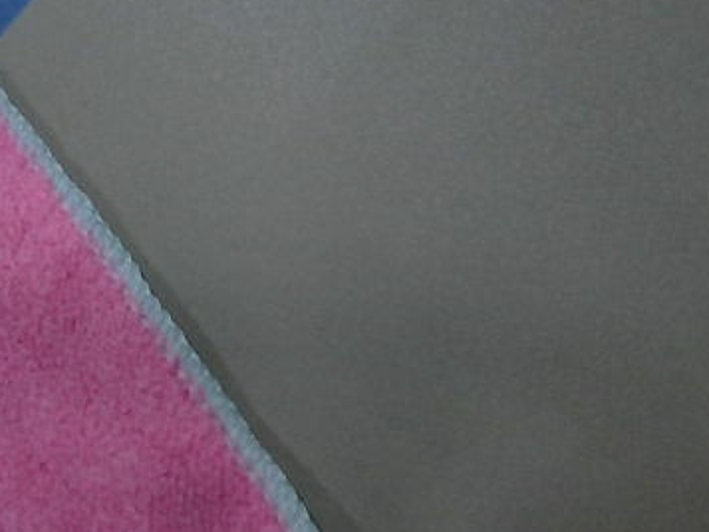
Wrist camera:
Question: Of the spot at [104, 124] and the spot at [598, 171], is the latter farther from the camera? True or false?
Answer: False

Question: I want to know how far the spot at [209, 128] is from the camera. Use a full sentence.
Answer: Seen from the camera, the spot at [209, 128] lies at a depth of 19.5 centimeters.

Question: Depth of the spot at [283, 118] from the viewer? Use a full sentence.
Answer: In this image, the depth of the spot at [283, 118] is roughly 19.1 centimeters.

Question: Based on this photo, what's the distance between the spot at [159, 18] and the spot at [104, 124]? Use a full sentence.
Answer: Taking depth into account, the spot at [159, 18] and the spot at [104, 124] are 2.7 centimeters apart.

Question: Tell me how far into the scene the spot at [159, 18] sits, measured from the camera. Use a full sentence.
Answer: From the look of it, the spot at [159, 18] is 20.3 centimeters from the camera.

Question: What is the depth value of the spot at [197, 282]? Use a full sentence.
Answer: Along the camera's viewing axis, the spot at [197, 282] is 19.0 centimeters out.

